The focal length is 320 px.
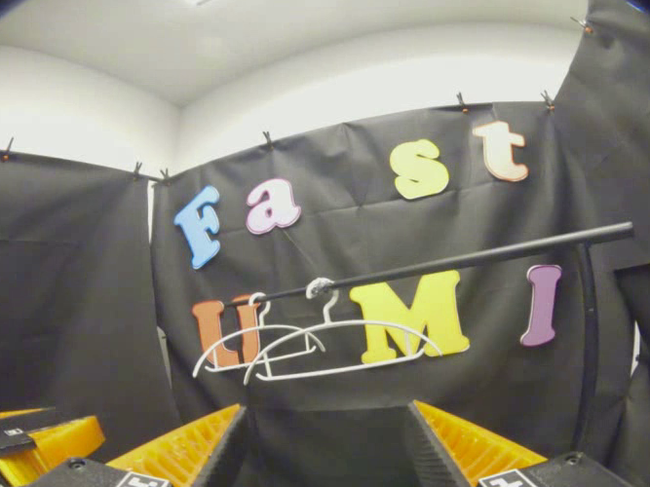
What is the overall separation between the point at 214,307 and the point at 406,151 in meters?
0.995

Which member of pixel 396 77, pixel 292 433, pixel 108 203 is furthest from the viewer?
pixel 396 77

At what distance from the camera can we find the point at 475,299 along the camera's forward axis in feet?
2.986

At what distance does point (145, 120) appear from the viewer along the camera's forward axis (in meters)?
1.666

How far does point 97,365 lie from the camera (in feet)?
2.822

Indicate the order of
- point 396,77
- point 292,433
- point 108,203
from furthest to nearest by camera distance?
point 396,77 → point 108,203 → point 292,433

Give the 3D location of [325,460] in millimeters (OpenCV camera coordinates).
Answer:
(6, 867, 863)

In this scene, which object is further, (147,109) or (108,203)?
(147,109)

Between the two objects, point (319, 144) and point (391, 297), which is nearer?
point (391, 297)

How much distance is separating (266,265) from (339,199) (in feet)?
1.264

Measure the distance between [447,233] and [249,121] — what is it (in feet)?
4.423

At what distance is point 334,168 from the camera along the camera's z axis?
3.905 feet

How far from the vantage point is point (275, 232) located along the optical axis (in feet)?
3.814

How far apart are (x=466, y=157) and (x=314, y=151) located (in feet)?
1.958

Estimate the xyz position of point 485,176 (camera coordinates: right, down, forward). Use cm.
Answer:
(59.0, -30.0, 103.6)

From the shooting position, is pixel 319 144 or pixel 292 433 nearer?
pixel 292 433

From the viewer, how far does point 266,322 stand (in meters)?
1.054

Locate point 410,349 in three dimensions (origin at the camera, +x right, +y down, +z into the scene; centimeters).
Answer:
(27.4, 37.1, 90.6)

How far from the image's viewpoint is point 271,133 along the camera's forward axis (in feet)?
4.760

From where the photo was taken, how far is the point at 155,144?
172.7 centimetres

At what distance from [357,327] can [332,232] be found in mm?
385

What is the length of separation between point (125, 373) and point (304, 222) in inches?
37.71

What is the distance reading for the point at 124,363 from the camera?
934 millimetres
